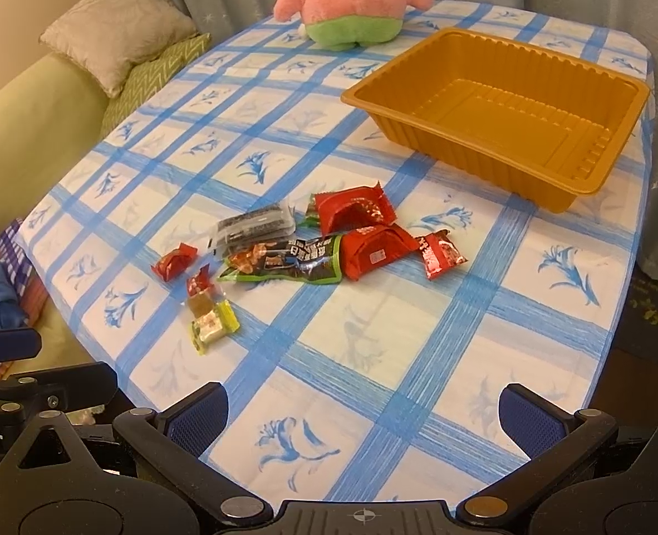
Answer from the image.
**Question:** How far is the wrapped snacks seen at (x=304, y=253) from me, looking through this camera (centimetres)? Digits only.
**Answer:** 35.5

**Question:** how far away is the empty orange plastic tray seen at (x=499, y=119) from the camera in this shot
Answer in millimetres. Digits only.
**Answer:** 427

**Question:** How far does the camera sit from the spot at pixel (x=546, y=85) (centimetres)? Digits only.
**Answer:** 40.8

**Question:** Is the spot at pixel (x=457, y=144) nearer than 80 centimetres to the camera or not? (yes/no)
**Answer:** yes

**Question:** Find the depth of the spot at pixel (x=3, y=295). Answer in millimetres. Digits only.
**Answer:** 815

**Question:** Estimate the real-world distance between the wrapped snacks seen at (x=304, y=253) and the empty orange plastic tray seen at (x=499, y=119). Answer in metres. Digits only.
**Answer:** 0.274

